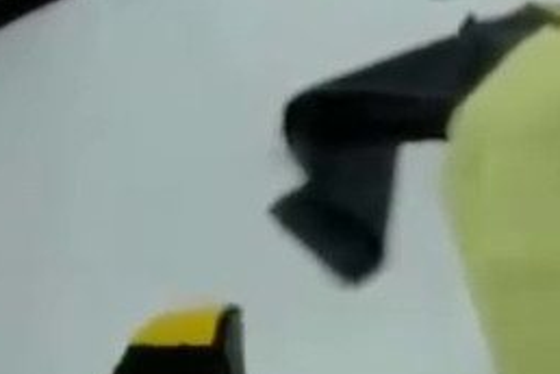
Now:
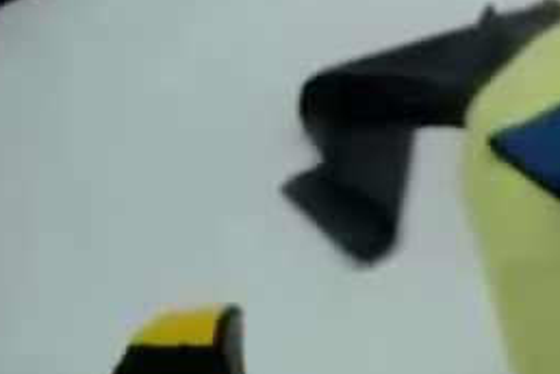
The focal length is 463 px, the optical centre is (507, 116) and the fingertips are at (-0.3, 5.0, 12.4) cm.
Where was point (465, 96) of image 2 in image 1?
[448, 108]
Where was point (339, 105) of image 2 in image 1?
[321, 124]
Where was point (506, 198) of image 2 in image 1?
[492, 209]
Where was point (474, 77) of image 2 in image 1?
[456, 88]
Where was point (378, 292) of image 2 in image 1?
[366, 308]
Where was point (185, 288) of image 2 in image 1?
[179, 298]
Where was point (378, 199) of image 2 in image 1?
[363, 217]
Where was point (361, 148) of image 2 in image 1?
[346, 166]
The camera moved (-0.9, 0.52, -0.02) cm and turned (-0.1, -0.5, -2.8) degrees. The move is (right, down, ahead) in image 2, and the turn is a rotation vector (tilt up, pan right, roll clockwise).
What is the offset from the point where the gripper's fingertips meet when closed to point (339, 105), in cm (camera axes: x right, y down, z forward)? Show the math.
Same point in image 1: (321, 124)
Lens distortion: too large to triangulate
Depth by eye ≈ 30.5 cm
Right of the camera ≈ -11.6 cm
Down from the camera ≈ -0.8 cm
Offset = (right, down, depth) - fingertips = (-11.6, -0.8, 30.5) - (-0.3, 5.0, 12.4) = (-11.3, -5.8, 18.1) cm
Is that point where the fingertips would close? no
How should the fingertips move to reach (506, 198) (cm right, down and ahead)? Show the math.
Same point in image 1: (492, 209)
Lens distortion: too large to triangulate
Depth by eye ≈ 26.6 cm
Right of the camera = (x - centre x) * depth / focal length = (506 - 507) * 26.6 / 463 = -0.1 cm
Down from the camera = (y - centre y) * depth / focal length = (198 - 116) * 26.6 / 463 = 4.7 cm
Offset = (right, down, depth) - fingertips = (-0.1, 4.7, 26.6) - (-0.3, 5.0, 12.4) = (0.2, -0.3, 14.2) cm
Is that point where the fingertips would close? no
